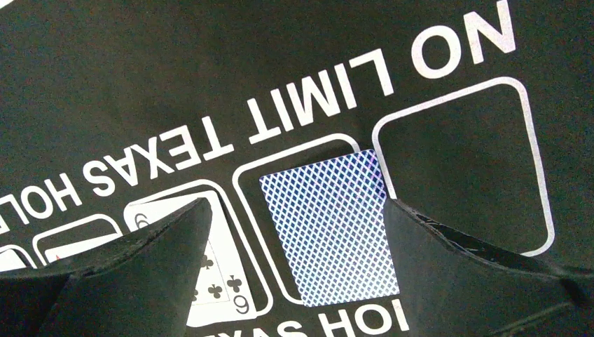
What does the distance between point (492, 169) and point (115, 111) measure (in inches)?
7.93

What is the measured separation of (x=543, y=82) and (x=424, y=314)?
115mm

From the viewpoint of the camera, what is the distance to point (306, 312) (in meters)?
0.187

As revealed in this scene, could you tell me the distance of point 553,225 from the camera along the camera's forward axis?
150 mm

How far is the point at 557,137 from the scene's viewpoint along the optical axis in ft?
0.455

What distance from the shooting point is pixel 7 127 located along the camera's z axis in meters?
0.181

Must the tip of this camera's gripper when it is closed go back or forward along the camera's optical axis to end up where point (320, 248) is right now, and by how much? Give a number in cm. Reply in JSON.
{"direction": "forward", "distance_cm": 2.3}

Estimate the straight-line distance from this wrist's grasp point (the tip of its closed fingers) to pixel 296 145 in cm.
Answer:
3.1

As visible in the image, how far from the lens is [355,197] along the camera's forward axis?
0.527 feet

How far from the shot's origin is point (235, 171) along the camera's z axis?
0.166 m

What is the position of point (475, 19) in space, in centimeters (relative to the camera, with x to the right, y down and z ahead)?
(7.7, -6.5, 13.0)

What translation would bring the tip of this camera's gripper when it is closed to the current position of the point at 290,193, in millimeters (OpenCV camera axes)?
(-2, -4, 16)

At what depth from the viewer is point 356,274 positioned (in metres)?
0.174

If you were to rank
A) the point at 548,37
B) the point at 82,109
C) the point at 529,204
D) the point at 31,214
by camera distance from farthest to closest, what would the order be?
the point at 31,214, the point at 82,109, the point at 529,204, the point at 548,37

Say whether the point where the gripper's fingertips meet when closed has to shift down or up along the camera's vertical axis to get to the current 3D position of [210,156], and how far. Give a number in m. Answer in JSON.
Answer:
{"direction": "up", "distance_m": 0.024}

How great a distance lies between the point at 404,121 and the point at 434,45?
0.036 meters

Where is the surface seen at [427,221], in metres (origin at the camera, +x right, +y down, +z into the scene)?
(0.047, 0.019, 0.110)

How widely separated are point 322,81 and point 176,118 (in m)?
0.081

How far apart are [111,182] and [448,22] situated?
20.0 centimetres

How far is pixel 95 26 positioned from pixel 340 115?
13.5 centimetres

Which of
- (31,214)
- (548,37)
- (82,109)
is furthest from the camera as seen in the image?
(31,214)

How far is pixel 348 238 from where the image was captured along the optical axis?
16.8 centimetres

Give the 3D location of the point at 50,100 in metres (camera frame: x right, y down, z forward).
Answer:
(-0.143, -0.039, 0.171)

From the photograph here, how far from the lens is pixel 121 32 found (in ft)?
0.506

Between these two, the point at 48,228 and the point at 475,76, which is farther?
the point at 48,228

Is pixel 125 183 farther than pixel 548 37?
Yes

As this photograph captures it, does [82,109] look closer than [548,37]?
No
